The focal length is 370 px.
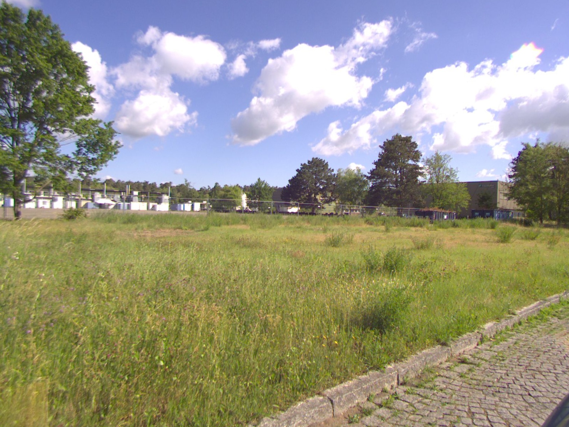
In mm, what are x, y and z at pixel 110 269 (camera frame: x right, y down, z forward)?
(-2579, 796, 5481)

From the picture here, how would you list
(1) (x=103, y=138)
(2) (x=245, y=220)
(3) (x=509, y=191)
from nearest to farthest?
(1) (x=103, y=138), (2) (x=245, y=220), (3) (x=509, y=191)

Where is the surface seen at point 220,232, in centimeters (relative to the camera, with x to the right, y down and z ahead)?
(-304, 85, 1756)

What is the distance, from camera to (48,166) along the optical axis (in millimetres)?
21894

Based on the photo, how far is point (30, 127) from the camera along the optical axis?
2072cm

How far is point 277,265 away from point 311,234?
1141 cm

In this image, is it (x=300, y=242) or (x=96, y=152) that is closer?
(x=300, y=242)

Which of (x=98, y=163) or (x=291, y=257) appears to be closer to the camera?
(x=291, y=257)

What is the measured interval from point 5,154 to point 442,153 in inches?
3094

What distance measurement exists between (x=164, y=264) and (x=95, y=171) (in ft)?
68.6

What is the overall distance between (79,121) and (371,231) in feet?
58.9

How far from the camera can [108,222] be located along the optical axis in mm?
21422

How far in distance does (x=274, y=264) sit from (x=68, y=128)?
19292 millimetres

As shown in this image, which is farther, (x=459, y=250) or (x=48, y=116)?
(x=48, y=116)

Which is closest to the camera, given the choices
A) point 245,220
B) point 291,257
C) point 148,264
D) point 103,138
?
point 148,264

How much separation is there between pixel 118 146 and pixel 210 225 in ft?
27.4

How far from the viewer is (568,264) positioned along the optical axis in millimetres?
9346

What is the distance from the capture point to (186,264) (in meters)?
6.24

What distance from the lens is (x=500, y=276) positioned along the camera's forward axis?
25.7ft

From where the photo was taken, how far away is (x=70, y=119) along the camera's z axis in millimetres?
22737

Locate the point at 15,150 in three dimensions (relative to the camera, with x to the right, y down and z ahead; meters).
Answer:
(-13.04, -2.93, 17.85)

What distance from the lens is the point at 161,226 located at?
2077 centimetres

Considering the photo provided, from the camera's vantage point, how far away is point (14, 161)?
16457mm
